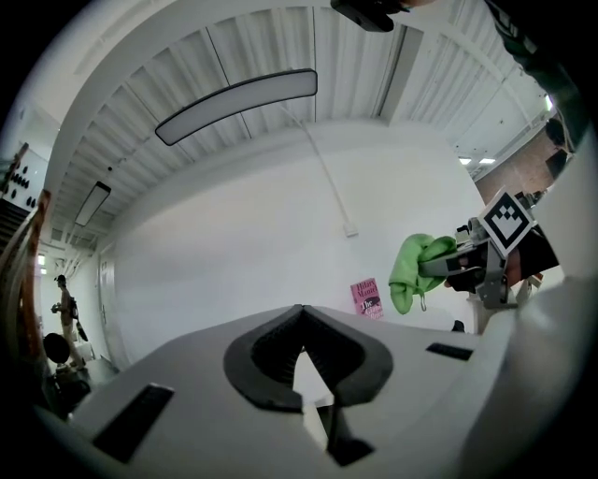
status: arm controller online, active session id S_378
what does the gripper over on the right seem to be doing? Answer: it seems to be holding up a green cloth.
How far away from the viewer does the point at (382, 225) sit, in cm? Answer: About 94.0 cm.
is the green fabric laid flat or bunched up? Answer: bunched up
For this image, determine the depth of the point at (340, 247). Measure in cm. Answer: 91.6 cm.
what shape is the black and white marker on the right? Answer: it's a square, tilted so it looks like a diamond.
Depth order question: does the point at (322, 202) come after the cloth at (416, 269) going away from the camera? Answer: yes
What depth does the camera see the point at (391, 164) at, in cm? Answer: Somewhere near 109.0 cm.
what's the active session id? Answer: S_378
